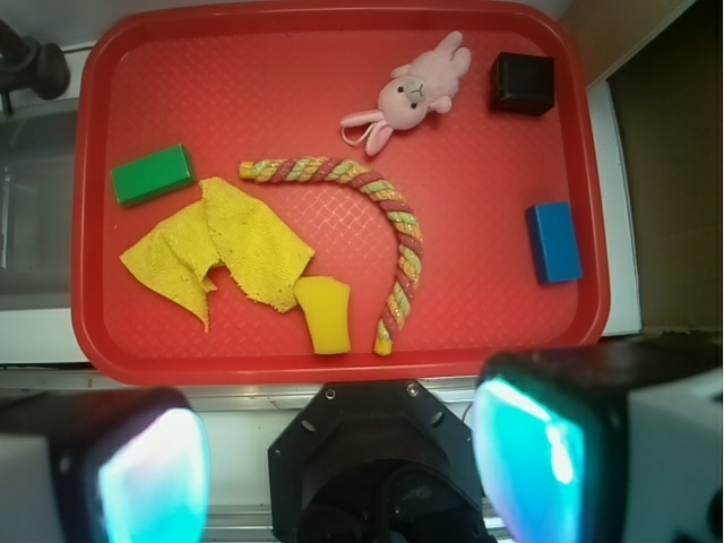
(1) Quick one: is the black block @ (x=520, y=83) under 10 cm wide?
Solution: Yes.
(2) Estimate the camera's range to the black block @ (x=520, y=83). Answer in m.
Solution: 0.276
